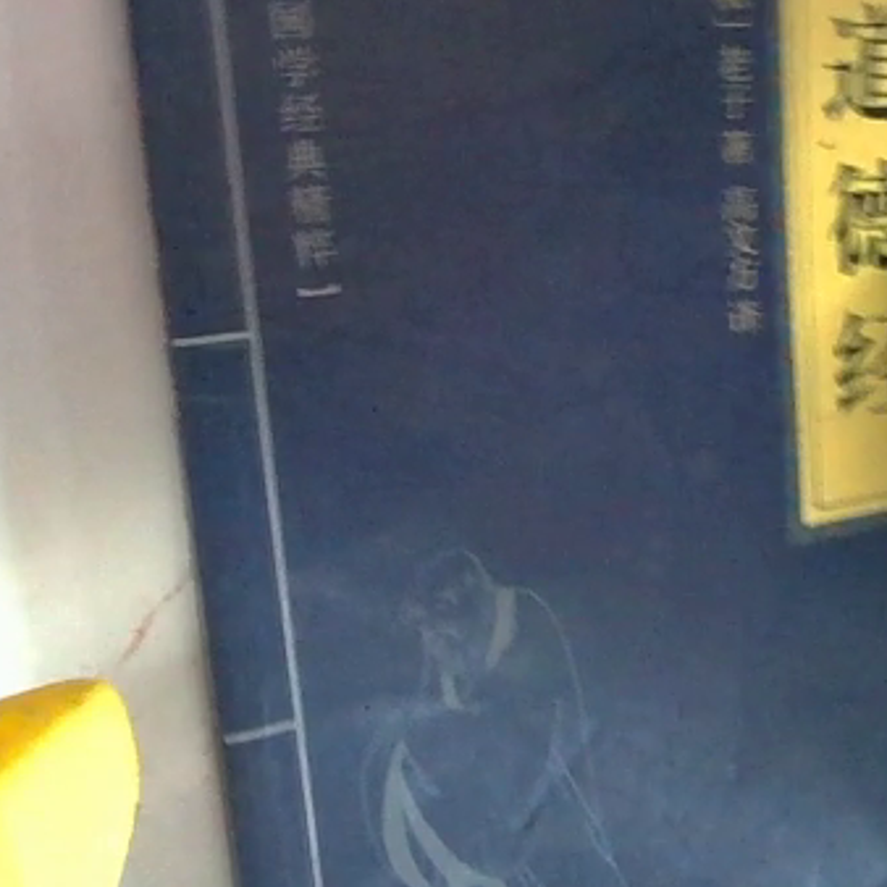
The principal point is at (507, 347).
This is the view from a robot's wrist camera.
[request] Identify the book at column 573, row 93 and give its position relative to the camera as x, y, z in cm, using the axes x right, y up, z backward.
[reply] (0.9, 3.5, -14.1)
